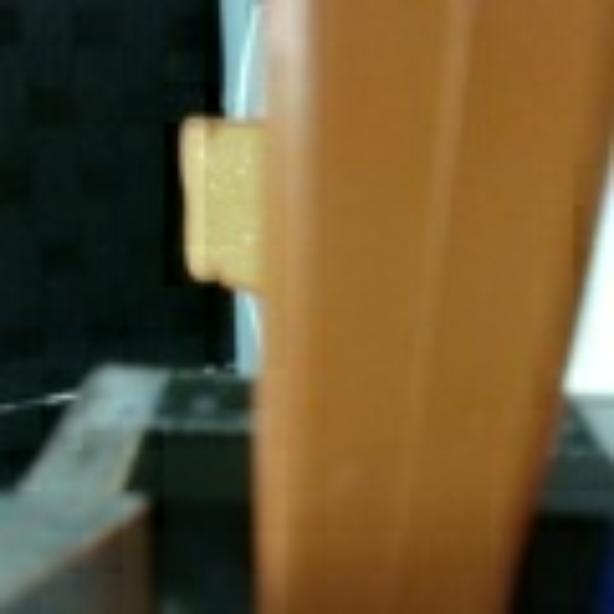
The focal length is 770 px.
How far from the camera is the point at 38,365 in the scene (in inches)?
27.07

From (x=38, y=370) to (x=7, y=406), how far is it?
0.130ft

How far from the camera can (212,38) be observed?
26.64 inches

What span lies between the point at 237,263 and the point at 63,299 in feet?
1.170

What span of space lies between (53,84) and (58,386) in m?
0.258

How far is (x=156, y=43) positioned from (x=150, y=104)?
50mm

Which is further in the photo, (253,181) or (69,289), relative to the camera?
(69,289)

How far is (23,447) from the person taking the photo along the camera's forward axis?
2.307 ft

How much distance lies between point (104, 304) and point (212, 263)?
332 millimetres

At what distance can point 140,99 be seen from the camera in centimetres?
65.8

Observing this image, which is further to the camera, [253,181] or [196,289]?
[196,289]

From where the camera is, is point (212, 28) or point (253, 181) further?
point (212, 28)

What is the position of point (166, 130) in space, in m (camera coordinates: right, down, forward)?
(-0.143, -0.173, 0.671)

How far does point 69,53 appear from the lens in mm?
632

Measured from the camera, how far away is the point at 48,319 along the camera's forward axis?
2.227ft

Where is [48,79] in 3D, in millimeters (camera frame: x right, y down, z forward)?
(-227, -202, 630)

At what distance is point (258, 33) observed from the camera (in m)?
0.452

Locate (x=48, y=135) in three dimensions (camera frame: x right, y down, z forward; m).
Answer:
(-0.231, -0.159, 0.638)

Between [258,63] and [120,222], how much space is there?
0.265 meters

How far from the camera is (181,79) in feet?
2.198

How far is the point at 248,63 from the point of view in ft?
1.484
